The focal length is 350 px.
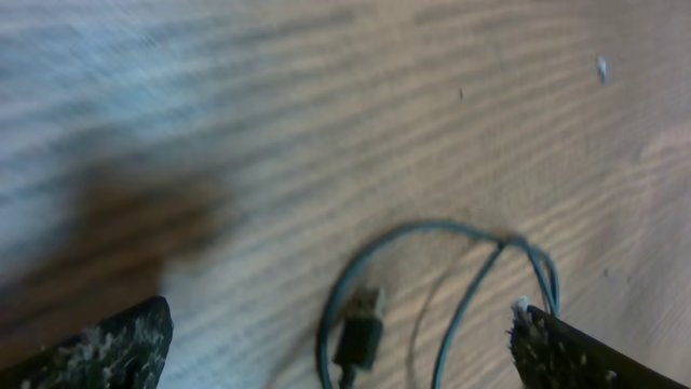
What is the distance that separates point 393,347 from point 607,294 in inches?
7.94

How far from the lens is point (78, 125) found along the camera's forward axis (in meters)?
0.094

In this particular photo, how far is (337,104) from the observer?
13.5cm

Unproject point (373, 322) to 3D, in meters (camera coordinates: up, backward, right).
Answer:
(-0.046, -0.128, 0.010)

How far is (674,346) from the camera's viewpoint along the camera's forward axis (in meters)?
0.334

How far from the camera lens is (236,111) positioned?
116mm

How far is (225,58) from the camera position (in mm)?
113

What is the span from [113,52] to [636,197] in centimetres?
34.8

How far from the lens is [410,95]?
153 mm

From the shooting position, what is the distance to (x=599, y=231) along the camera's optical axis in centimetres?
24.8

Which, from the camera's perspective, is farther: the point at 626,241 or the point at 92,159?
the point at 626,241

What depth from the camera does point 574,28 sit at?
0.219 meters

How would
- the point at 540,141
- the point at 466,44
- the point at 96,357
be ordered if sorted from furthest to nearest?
the point at 540,141, the point at 466,44, the point at 96,357

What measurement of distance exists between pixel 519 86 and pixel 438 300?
4.90 inches

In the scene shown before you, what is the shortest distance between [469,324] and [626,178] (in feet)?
0.631

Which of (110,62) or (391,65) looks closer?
(110,62)

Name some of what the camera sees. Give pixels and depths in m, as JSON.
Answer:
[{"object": "plug", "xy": [362, 326], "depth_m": 0.128}]

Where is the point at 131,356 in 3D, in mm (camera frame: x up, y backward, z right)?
(-36, -78, -49)
